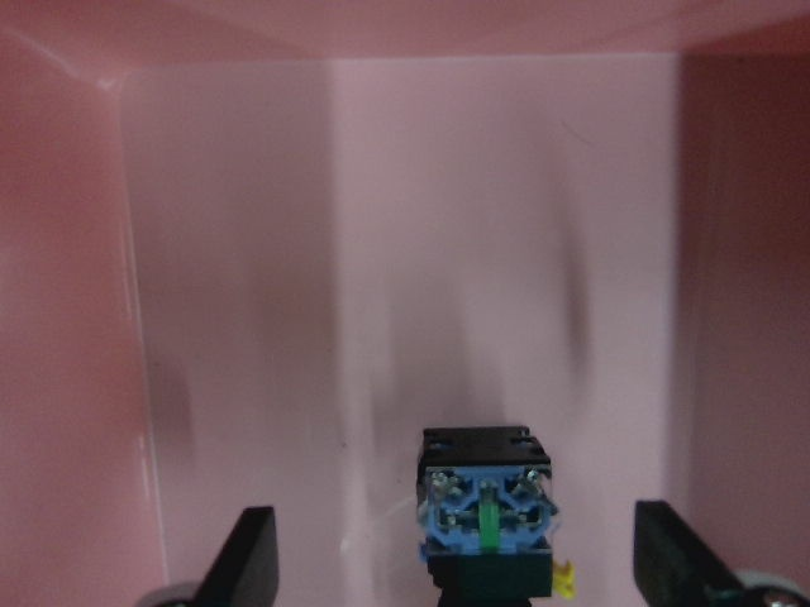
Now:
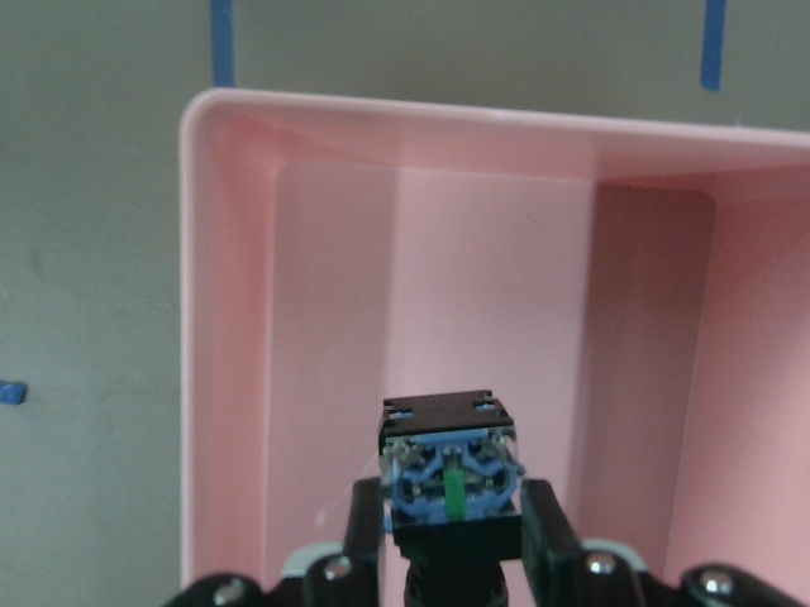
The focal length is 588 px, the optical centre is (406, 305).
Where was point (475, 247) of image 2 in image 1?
[477, 185]
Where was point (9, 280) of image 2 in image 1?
out of view
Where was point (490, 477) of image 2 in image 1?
moved
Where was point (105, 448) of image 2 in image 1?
out of view
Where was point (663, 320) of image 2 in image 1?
[807, 278]
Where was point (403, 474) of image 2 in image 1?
moved
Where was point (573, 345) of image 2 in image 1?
[658, 335]
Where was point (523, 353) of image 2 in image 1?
[574, 355]
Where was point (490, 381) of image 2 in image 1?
[523, 405]
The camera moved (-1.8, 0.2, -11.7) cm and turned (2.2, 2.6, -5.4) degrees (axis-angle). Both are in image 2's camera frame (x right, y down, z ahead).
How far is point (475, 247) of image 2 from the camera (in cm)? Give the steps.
In image 1: (477, 185)
Lens distortion: small
With the camera's turn undone = (477, 185) rotated by (-2.2, -2.6, 5.4) degrees = (459, 215)
Disparity in y = 215 - 247 = -32 px
Pixels from centre = 215 - 305 = -90 px
Depth = (focal length * move down - pixels from centre * move ahead) / disparity = (588 * 0.2 - (-90) * (-11.7)) / (-32) = (117.6 - 1053) / (-32) = -935.4 / (-32) = 29.2 cm
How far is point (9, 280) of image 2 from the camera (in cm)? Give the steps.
In image 1: out of view, so can't triangulate
Depth by eye: about 28.4 cm
